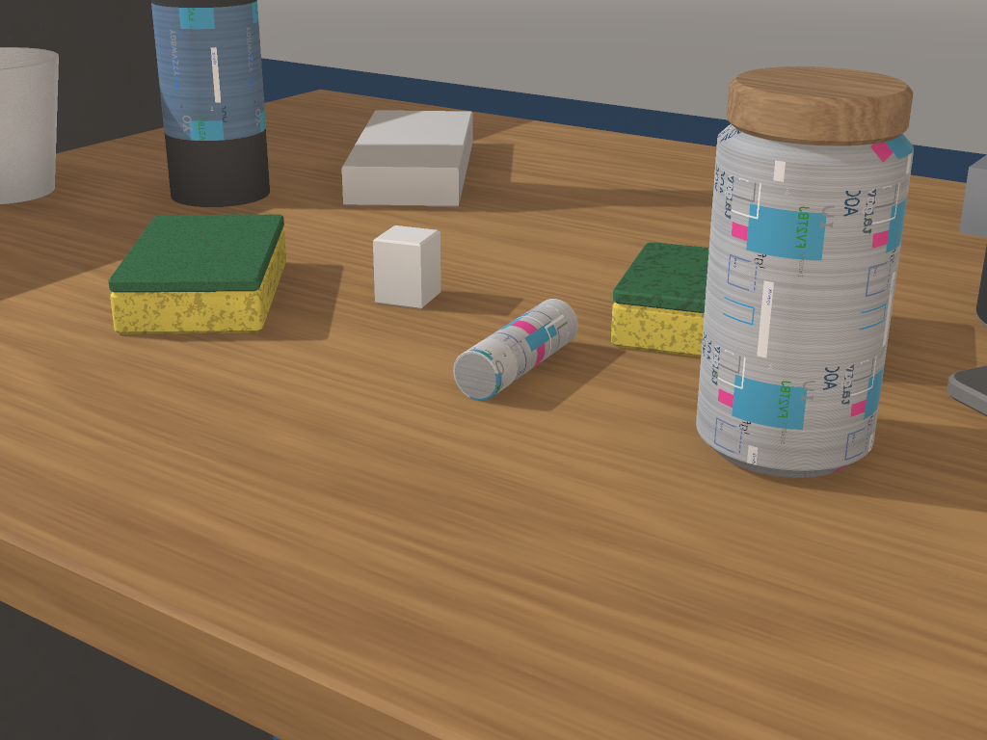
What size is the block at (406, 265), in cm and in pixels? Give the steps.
True span ≈ 3.8 cm
Edges: (406, 226), (407, 306)
Span in pixels = √((407 − 406)² + (306 − 226)²) = 80 px
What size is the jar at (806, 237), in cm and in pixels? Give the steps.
True span ≈ 14.1 cm
Edges: (787, 477), (821, 67)
Span in pixels = √((821 − 787)² + (477 − 67)²) = 411 px
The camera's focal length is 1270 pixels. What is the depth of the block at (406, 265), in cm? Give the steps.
Depth = focal length × true span / span in pixels = 1270 × 3.8 / 80 = 60.3 cm
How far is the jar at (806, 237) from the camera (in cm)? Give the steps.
Depth = focal length × true span / span in pixels = 1270 × 14.1 / 411 = 43.6 cm
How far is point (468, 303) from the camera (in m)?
0.609
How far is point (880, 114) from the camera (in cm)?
39.7
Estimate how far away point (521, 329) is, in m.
0.522
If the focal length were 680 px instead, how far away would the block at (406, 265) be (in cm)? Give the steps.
Depth = focal length × true span / span in pixels = 680 × 3.8 / 80 = 32.3 cm
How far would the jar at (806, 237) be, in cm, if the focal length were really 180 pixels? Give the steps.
Depth = focal length × true span / span in pixels = 180 × 14.1 / 411 = 6.2 cm
